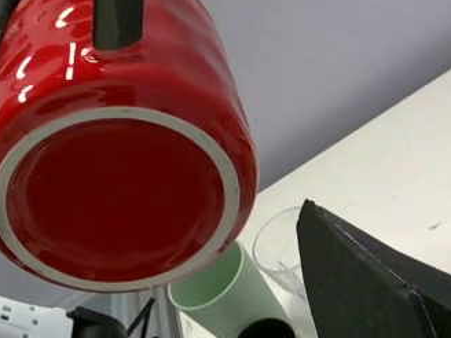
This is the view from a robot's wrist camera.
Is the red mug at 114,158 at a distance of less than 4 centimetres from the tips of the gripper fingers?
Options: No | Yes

Yes

